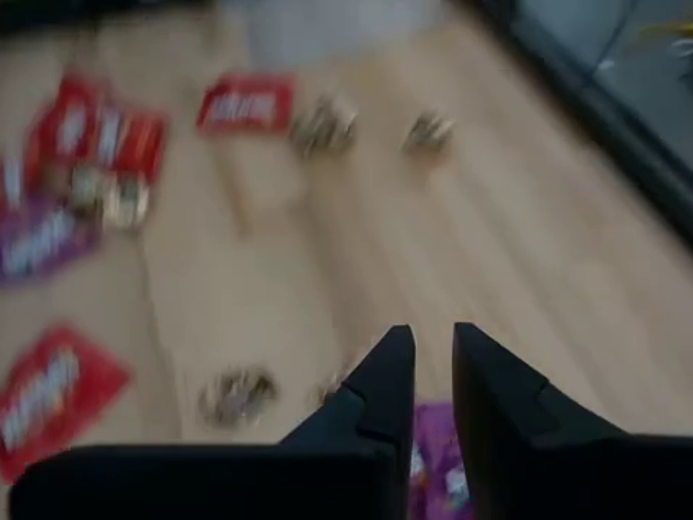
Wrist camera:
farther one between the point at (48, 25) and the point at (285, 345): The point at (48, 25)
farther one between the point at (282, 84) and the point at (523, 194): The point at (282, 84)
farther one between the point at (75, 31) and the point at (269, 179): The point at (75, 31)
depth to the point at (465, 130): 16.6 inches
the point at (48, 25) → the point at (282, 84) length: 10.7 inches
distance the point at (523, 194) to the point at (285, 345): 8.9 inches
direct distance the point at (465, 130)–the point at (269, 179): 7.1 inches
